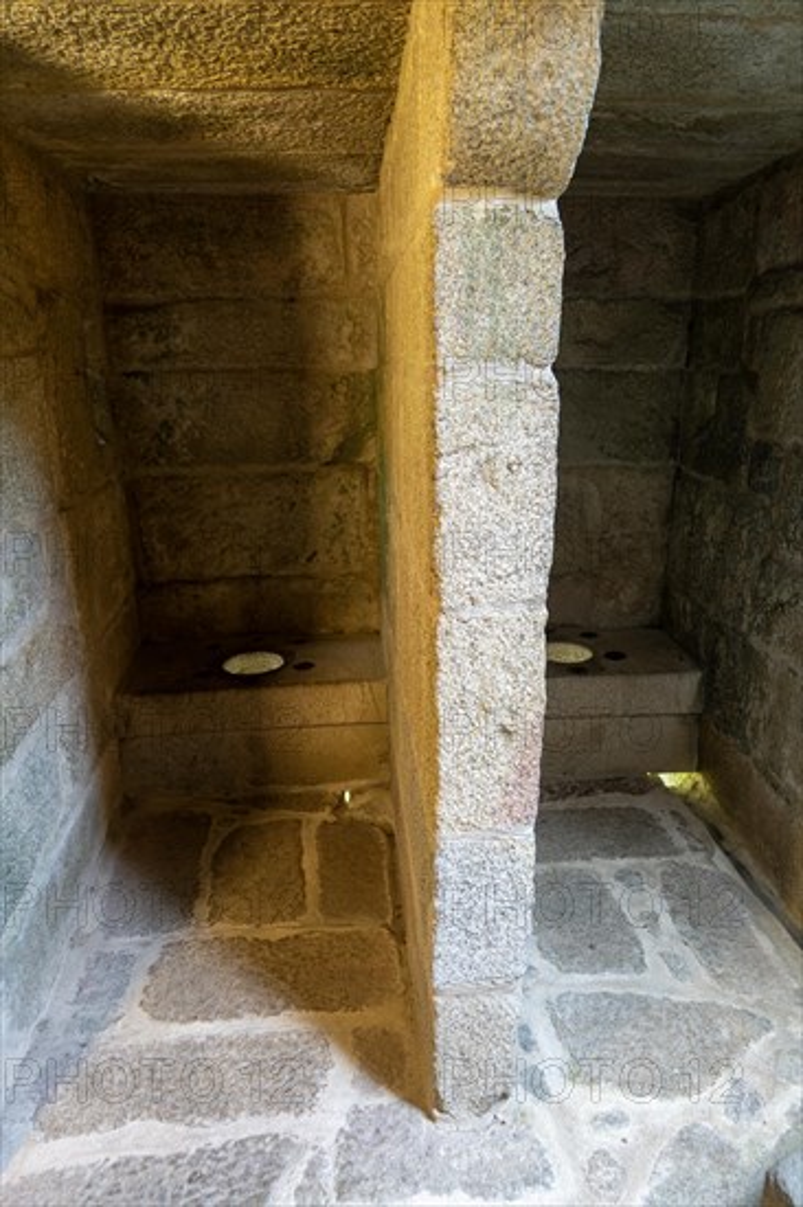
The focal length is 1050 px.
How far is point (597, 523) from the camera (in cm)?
366.5
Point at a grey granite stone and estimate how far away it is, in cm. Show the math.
Pixel: (600, 835)
Edges: (536, 835), (668, 835)
Size in pixels = 668 − 536 = 132 px
Physical size ≈ 40.2 cm
Distance = focal length × physical size ÷ size in pixels = 1050 × 40.2 ÷ 132 = 319.8 cm
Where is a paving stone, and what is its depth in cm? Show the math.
Pixel: (189, 1080)
Edges: (40, 1113), (330, 1063)
Size in pixels = √((330 − 40)² + (1113 − 1063)²) = 294 px
Physical size ≈ 66.7 cm
Distance = focal length × physical size ÷ size in pixels = 1050 × 66.7 ÷ 294 = 238.2 cm
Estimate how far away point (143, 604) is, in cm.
357.1
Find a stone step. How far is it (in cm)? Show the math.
Pixel: (253, 718)
Edges: (119, 729), (385, 707)
Size in pixels = √((385 − 119)² + (729 − 707)²) = 267 px
Physical size ≈ 84.5 cm
Distance = focal length × physical size ÷ size in pixels = 1050 × 84.5 ÷ 267 = 332.3 cm
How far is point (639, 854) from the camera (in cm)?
309.4
